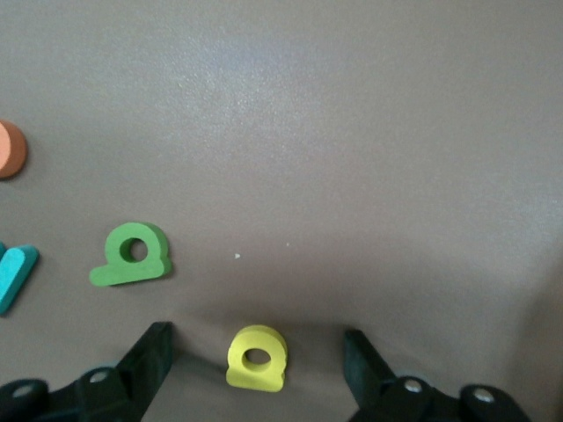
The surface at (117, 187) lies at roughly 6 inches from the camera.
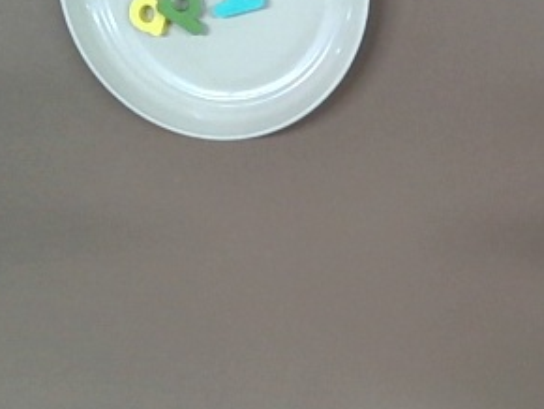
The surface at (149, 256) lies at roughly 22 inches from the camera.
